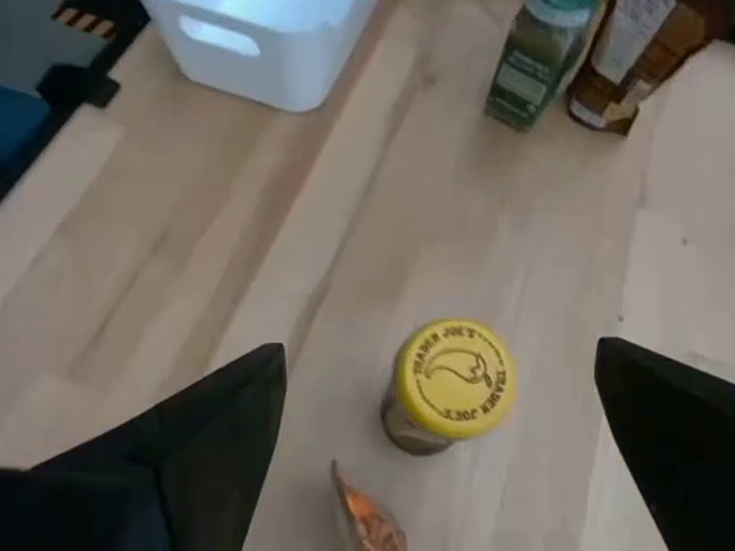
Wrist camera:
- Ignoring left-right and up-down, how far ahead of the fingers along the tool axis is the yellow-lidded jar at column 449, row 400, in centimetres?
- 6.8 cm
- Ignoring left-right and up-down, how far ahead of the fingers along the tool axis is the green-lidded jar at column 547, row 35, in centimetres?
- 25.0 cm
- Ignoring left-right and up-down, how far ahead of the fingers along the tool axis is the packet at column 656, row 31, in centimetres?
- 25.6 cm
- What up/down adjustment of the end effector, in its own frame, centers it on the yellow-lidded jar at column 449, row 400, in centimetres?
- Down by 5.7 cm
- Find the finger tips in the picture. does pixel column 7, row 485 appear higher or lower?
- Lower
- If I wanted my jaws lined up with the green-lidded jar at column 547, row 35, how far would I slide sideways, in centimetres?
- Right by 8.9 cm
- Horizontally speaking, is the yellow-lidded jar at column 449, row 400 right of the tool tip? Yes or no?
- Yes
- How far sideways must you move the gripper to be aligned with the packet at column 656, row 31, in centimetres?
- Right by 16.1 cm
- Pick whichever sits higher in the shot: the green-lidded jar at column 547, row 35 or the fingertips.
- The green-lidded jar at column 547, row 35
